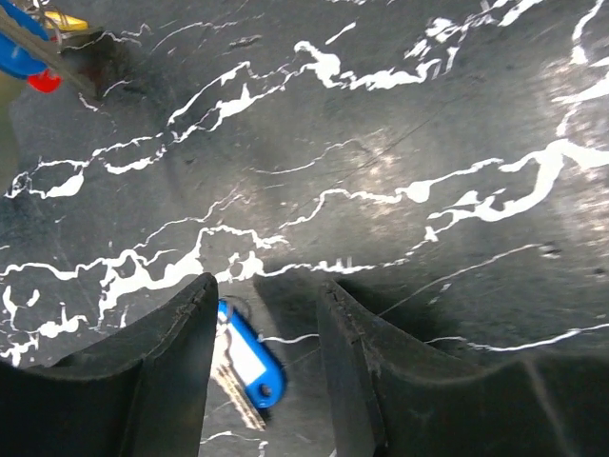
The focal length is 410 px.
[INFO] the point at 470,128 depth value (cm): 13.7
[INFO] distance the point at 181,401 to the point at 158,275 (cm): 10.2
[INFO] the point at 70,149 depth from viewpoint (cm): 19.6
[INFO] the point at 97,149 distance to camera (cm): 19.0
[INFO] camera-to-point at 158,275 distance (cm): 17.9
[INFO] the point at 400,366 z distance from camera (cm): 6.9
